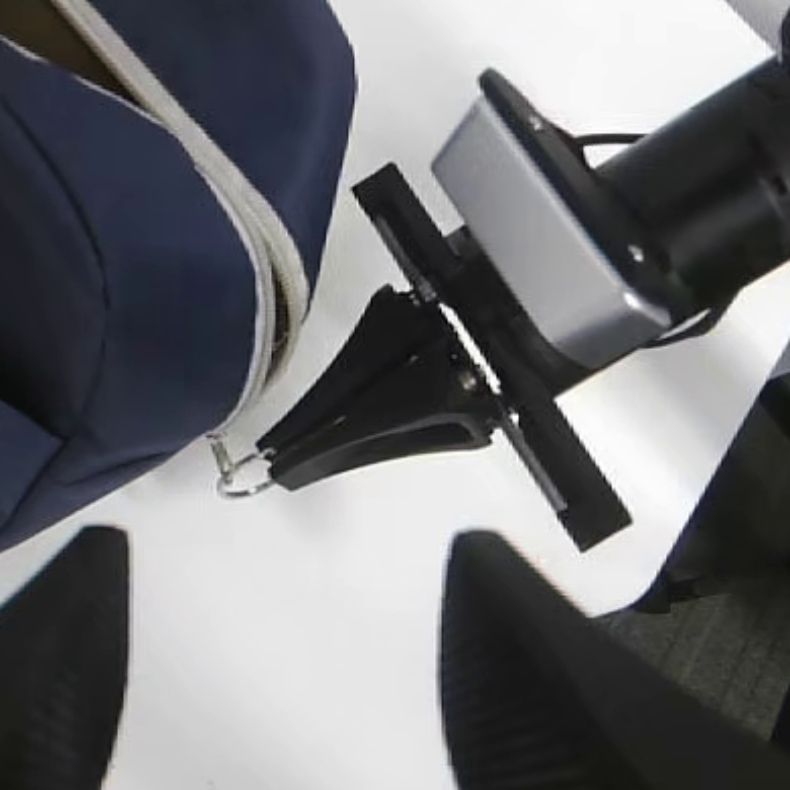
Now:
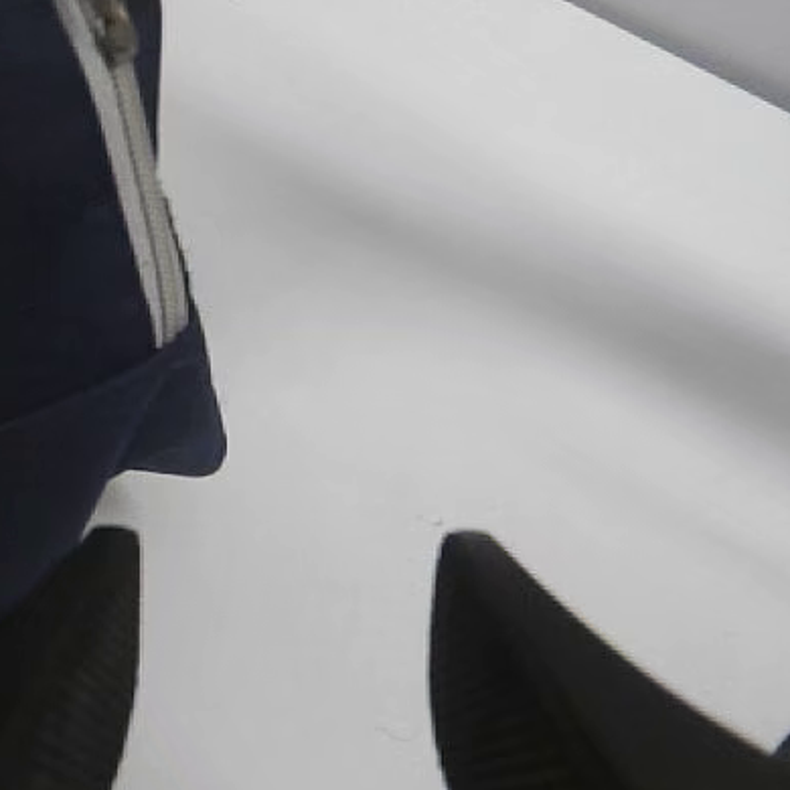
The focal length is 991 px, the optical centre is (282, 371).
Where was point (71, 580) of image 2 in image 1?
on the gripper
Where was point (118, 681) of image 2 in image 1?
on the gripper
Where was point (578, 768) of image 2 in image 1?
on the gripper
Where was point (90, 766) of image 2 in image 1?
on the gripper
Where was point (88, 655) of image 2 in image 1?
on the gripper
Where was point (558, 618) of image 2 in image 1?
on the gripper
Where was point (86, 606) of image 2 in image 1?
on the gripper
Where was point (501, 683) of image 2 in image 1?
on the gripper
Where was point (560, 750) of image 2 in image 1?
on the gripper
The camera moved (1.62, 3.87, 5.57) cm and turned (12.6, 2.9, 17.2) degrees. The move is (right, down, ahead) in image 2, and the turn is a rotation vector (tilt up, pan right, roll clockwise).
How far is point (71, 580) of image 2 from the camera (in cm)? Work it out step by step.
Same point in image 1: it moves with the camera, so can't triangulate
Depth by eye ≈ 10.7 cm
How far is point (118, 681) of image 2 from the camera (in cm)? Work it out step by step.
Same point in image 1: it moves with the camera, so can't triangulate
Depth by eye ≈ 11.7 cm
